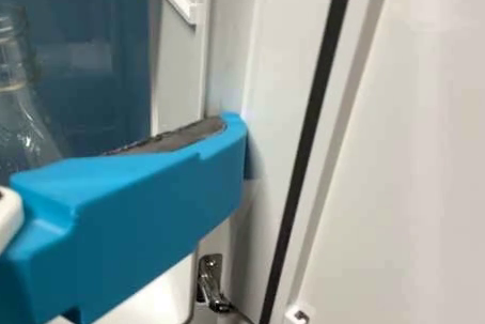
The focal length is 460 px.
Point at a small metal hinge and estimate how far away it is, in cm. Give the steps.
Location: (218, 303)
Edge pixels: (206, 255), (219, 312)
Size in the image = √((219 - 206)² + (312 - 255)²) = 58 px
True size ≈ 3.0 cm
Distance = focal length × true size / size in the image = 460 × 3.0 / 58 = 23.8 cm
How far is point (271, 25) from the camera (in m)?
0.155
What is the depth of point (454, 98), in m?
0.118
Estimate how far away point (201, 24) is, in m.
0.172
